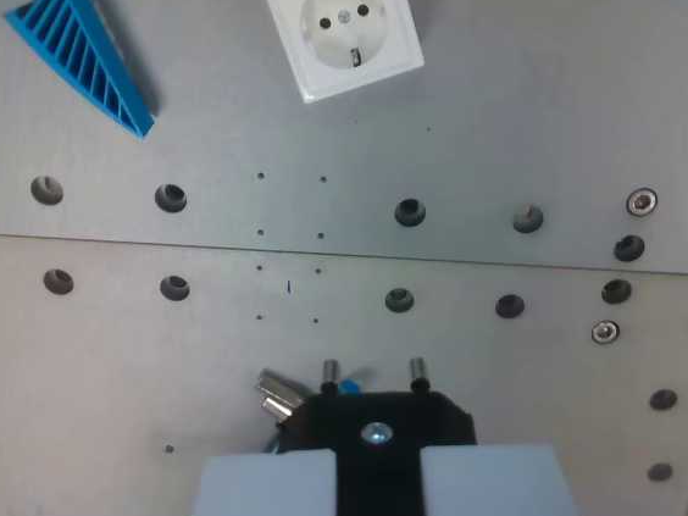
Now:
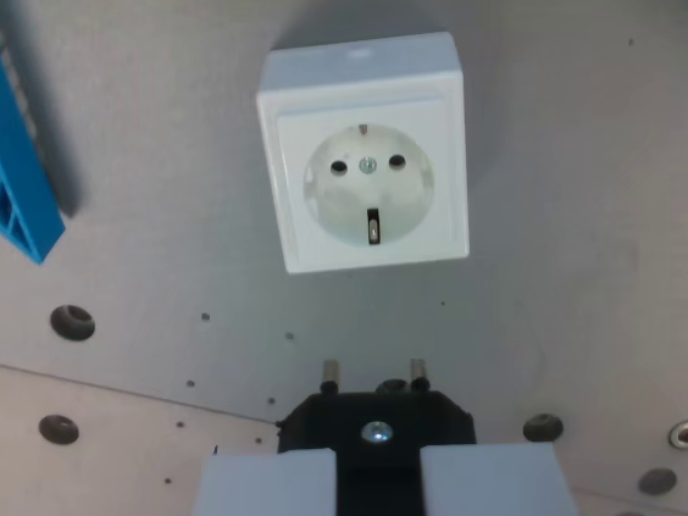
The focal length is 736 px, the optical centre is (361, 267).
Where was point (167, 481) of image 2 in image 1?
[258, 317]
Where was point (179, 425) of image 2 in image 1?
[259, 268]
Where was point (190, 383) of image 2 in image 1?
[260, 231]
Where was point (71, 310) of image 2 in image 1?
[169, 188]
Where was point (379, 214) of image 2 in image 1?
[359, 50]
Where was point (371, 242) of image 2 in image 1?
[355, 65]
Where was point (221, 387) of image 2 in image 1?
[282, 230]
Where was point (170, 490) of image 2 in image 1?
[261, 325]
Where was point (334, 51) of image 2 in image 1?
out of view
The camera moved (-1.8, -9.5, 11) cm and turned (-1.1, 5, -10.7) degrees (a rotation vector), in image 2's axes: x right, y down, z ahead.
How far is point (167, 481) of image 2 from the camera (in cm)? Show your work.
Same point in image 1: (258, 317)
Lens distortion: small
With the camera's turn undone = (258, 317) rotated by (1.1, -5, 10.7) degrees = (186, 277)
Shift in y = 277 - 481 = -204 px
Pixels from centre = 277 - 267 = 10 px
Depth = (focal length * move down - pixels from centre * move ahead) / shift = (736 * (-9.5) - 10 * 11) / (-204) = (-6992 - 110) / (-204) = -7102 / (-204) = 34.8 cm
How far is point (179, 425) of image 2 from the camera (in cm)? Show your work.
Same point in image 1: (259, 268)
Lens distortion: small
With the camera's turn undone = (259, 268) rotated by (1.1, -5, 10.7) degrees = (196, 229)
Shift in y = 229 - 425 = -196 px
Pixels from centre = 229 - 267 = -38 px
Depth = (focal length * move down - pixels from centre * move ahead) / shift = (736 * (-9.5) - (-38) * 11) / (-196) = (-6992 - (-418)) / (-196) = -6574 / (-196) = 33.5 cm
